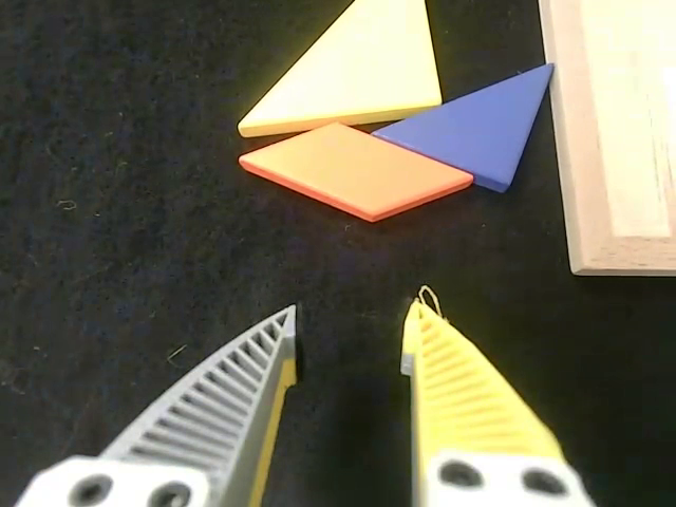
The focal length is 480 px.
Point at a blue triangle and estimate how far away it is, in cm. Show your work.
Position in the image: (481, 127)
Edges: (461, 96), (498, 191)
Size in pixels = √((498 - 461)² + (191 - 96)²) = 102 px
True size ≈ 3.5 cm
Depth = focal length × true size / size in pixels = 480 × 3.5 / 102 = 16.5 cm
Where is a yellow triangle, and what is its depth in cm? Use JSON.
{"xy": [359, 69], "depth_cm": 16.4}
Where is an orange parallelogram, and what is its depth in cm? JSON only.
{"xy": [354, 172], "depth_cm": 15.3}
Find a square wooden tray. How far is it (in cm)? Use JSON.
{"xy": [599, 158], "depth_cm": 15.2}
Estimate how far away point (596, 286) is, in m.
0.15
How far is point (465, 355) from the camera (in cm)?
10.8
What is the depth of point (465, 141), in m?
0.15
